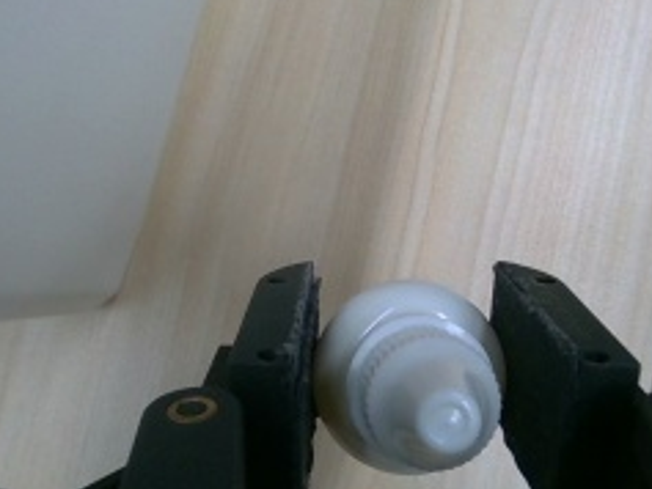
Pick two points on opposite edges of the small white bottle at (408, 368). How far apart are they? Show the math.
True span ≈ 3.0 cm
Endpoints: (408, 281), (408, 471)
Apparent span = 471 - 281 = 190 px
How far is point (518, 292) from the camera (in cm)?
9.4
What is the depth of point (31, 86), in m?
0.105
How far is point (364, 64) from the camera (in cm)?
18.6
